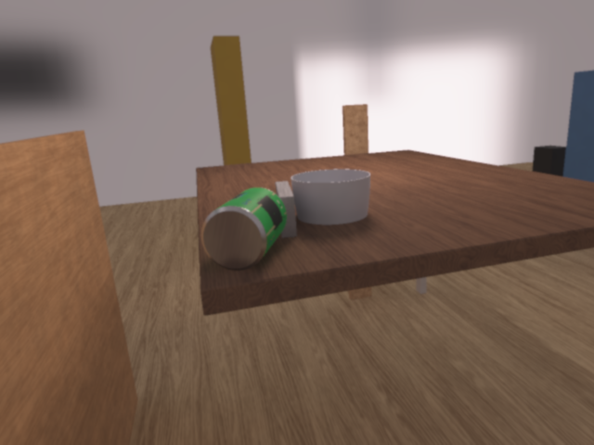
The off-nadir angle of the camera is 75 degrees.
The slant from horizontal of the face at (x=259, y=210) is 44 degrees.
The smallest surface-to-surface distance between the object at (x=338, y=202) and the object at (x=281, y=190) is 0.005 meters.
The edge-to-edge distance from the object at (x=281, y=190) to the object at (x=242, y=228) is 0.010 meters.
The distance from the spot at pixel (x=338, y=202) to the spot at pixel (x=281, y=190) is 0.084 meters.
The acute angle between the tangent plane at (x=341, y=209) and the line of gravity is 7 degrees.
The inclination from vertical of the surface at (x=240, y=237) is 0 degrees.
